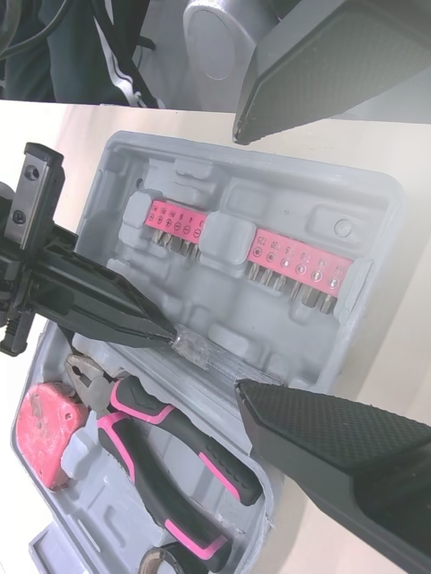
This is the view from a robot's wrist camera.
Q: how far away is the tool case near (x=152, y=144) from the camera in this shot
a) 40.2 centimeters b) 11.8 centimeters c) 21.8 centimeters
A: c
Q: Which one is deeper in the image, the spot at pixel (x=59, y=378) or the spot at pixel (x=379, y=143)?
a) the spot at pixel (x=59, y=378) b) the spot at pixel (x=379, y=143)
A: a
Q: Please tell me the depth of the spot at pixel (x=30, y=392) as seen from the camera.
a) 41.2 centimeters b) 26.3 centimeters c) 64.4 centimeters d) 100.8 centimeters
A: b
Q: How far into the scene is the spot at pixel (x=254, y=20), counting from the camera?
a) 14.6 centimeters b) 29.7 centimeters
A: b
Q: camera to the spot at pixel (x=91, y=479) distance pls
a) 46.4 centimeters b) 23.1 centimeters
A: b
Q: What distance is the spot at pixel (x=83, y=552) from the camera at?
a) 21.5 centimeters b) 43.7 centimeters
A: a
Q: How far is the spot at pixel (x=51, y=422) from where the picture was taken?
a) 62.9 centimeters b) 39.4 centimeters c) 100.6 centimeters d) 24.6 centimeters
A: d
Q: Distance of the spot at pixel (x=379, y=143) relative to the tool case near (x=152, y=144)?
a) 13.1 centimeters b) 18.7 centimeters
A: a
